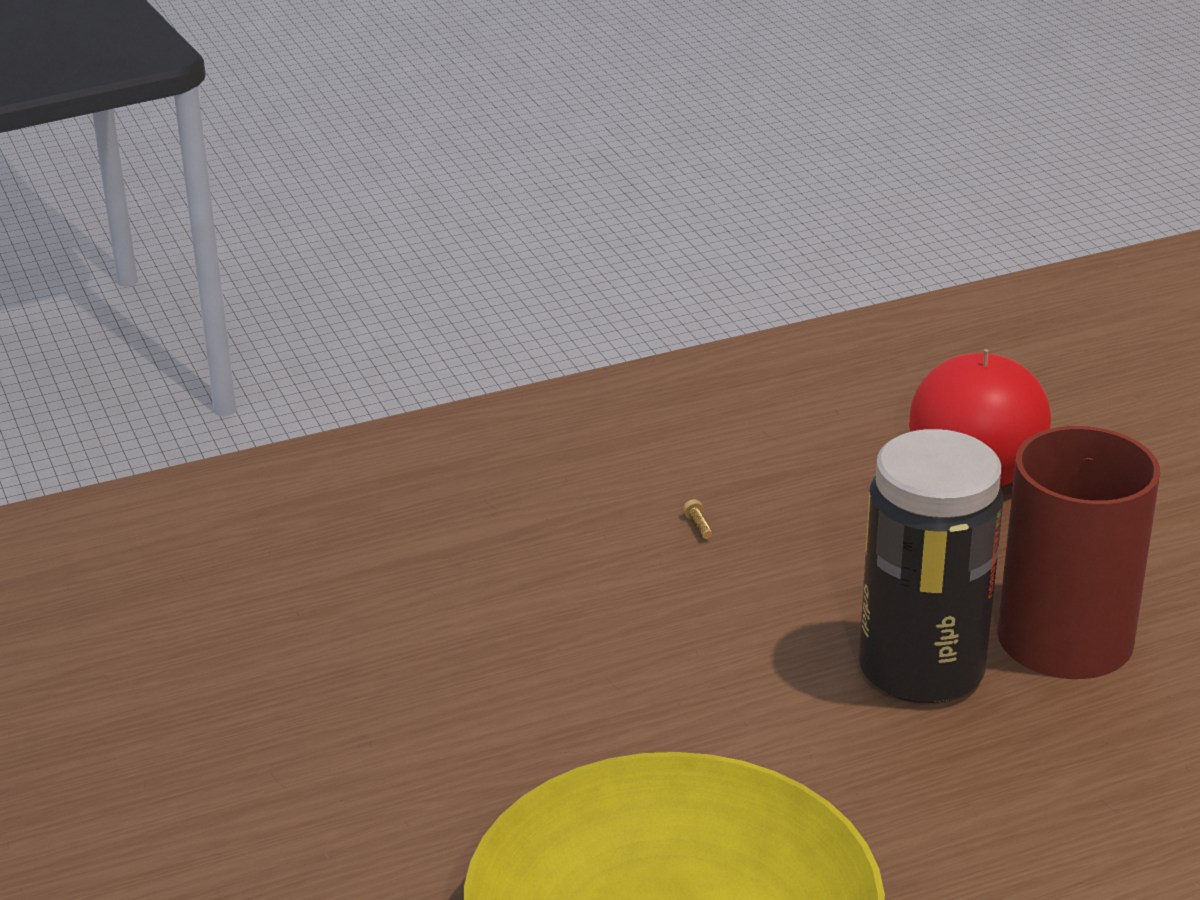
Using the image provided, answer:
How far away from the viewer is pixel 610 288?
9.841 feet

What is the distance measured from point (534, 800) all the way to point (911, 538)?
22.6 centimetres

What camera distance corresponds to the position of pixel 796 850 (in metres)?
1.041

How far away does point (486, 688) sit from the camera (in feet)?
3.839

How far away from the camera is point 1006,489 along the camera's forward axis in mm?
1320

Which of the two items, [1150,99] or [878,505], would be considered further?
[1150,99]

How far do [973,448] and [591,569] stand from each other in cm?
24.9

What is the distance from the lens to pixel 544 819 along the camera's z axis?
3.438 feet

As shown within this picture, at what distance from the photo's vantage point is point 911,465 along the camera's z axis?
110.2 cm

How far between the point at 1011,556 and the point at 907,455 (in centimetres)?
9.7

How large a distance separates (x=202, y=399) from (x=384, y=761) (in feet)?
5.609

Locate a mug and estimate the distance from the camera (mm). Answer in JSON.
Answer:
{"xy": [1077, 551], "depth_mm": 1127}

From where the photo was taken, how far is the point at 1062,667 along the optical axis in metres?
1.167

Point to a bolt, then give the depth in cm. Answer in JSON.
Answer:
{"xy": [695, 514], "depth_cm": 128.8}

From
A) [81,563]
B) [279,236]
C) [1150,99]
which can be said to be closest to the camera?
[81,563]

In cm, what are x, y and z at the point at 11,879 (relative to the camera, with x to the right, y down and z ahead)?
(-27.9, 20.4, 105.5)

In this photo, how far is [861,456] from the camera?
1.352 metres

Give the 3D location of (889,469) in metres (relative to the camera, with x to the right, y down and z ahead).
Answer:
(0.143, 0.010, 1.099)

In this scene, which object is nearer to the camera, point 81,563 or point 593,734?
point 593,734
